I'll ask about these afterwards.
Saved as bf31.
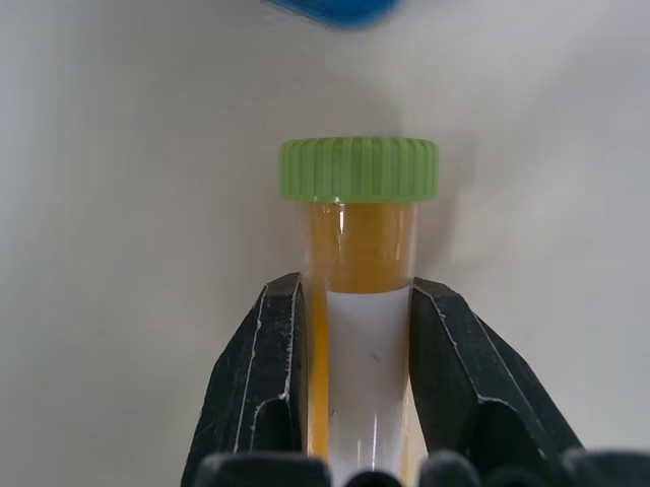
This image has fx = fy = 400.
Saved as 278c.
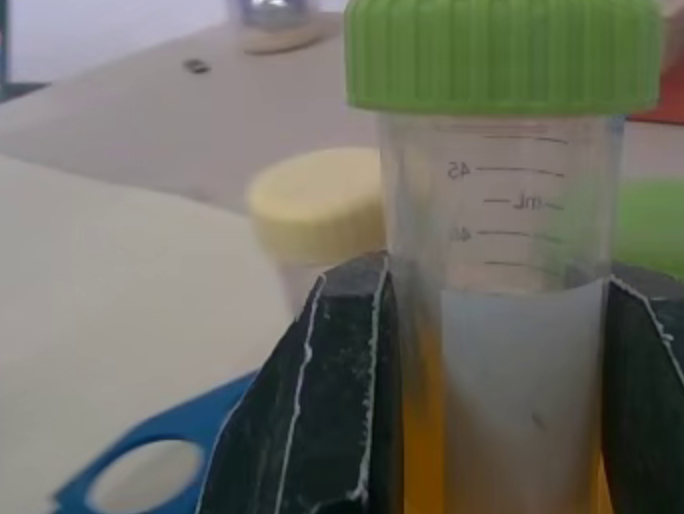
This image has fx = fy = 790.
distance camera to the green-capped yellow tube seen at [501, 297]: 75 millimeters.
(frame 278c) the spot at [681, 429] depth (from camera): 64 millimeters.
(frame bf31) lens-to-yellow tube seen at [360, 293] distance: 81 millimeters.
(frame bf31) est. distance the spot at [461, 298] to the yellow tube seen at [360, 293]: 20 millimeters.
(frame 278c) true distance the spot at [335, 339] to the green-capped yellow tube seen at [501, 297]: 16 millimeters.
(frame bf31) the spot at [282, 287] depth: 86 millimeters.
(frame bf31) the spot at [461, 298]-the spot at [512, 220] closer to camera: The spot at [461, 298].
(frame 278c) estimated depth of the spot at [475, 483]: 83 millimeters.
